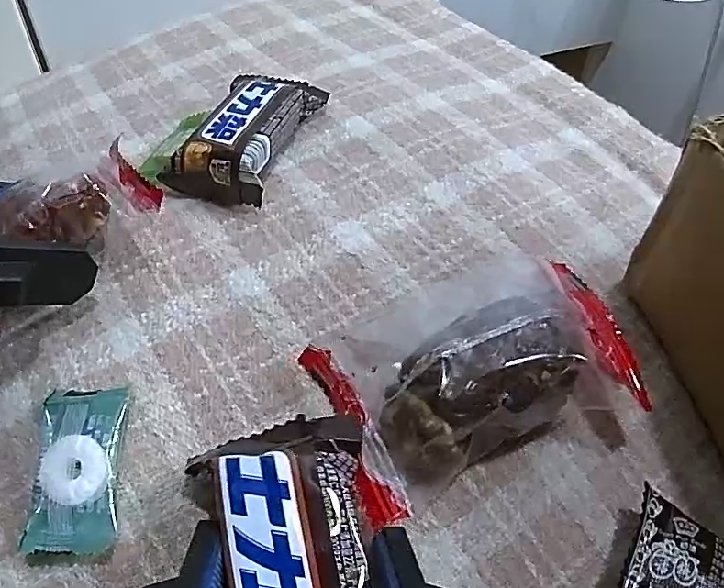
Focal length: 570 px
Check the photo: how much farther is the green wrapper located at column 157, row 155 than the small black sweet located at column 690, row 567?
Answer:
0.10 m.
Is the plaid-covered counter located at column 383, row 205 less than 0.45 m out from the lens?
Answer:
Yes.
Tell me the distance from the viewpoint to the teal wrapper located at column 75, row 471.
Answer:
0.12 m.
